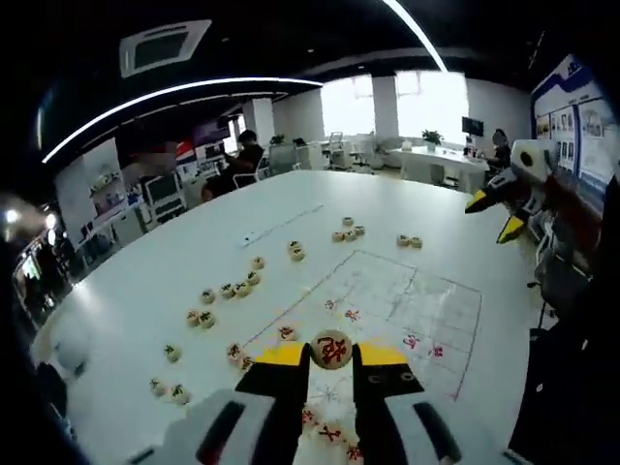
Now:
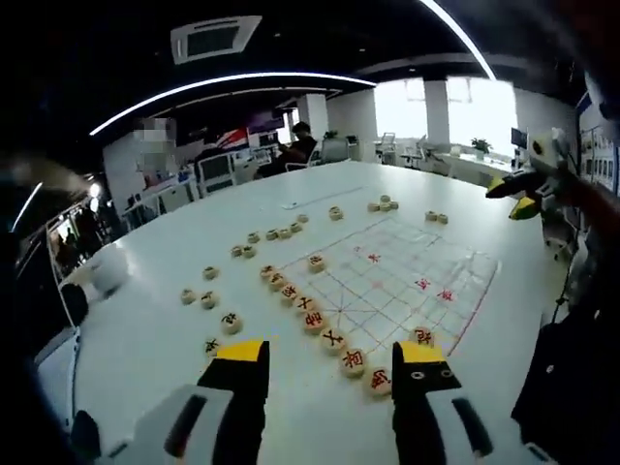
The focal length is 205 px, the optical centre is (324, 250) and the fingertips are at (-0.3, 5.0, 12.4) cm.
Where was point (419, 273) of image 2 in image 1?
[405, 327]
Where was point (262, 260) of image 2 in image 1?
[224, 331]
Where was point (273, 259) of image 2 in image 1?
[236, 330]
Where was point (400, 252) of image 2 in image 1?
[378, 300]
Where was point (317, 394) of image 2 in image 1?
out of view
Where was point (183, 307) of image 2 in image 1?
[157, 401]
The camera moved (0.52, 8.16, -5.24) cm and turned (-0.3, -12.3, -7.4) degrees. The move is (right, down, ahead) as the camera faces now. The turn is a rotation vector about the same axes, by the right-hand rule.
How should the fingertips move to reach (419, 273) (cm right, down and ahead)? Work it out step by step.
Match in image 1: (405, 327)
Lens distortion: too large to triangulate
Depth: about 26.0 cm
Right of the camera: about 13.1 cm
Down from the camera: about 3.2 cm
Offset = (right, down, depth) - fingertips = (13.1, 3.2, 26.0) - (-0.3, 5.0, 12.4) = (13.4, -1.8, 13.6) cm
Would closing now pinch that exact spot? no
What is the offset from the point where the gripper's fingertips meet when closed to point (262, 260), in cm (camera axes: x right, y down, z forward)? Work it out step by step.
Match in image 1: (224, 331)
Lens distortion: too large to triangulate
Depth: about 32.9 cm
Right of the camera: about -10.5 cm
Down from the camera: about 1.5 cm
Offset = (right, down, depth) - fingertips = (-10.5, 1.5, 32.9) - (-0.3, 5.0, 12.4) = (-10.2, -3.5, 20.5) cm
Would closing now pinch that exact spot? no
